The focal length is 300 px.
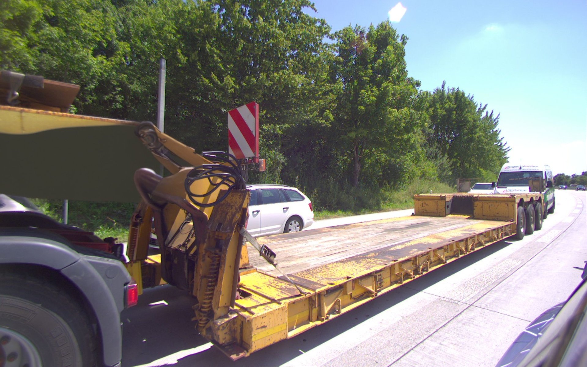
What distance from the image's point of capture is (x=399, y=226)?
6622mm

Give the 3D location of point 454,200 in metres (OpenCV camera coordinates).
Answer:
(5.08, 0.61, 9.37)

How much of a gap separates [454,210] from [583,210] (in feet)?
41.3

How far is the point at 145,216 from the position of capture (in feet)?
12.6

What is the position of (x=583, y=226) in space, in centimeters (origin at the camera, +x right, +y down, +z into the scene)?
(1012, 154, 1045)

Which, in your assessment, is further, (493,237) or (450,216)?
(450,216)

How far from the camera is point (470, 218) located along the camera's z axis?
820cm

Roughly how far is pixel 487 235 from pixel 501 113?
132 ft

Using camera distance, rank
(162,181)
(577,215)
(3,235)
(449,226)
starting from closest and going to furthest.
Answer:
(162,181) < (3,235) < (449,226) < (577,215)

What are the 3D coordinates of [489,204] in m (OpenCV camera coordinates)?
(5.45, 0.65, 8.30)

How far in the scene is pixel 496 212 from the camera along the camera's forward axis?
8.24 metres

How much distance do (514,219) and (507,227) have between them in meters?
0.99

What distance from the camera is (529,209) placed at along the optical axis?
29.6 feet

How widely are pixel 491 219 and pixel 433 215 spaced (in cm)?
158

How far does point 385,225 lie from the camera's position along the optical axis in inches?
264

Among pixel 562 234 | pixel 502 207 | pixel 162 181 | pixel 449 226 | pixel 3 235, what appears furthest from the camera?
pixel 562 234

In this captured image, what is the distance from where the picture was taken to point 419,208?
32.1 feet

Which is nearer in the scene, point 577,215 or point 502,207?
point 502,207

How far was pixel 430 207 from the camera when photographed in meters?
9.53

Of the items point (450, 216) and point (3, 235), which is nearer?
point (3, 235)

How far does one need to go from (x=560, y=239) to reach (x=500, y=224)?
292cm

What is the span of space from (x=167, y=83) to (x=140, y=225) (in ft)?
6.95

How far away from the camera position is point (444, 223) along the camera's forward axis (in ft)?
23.3
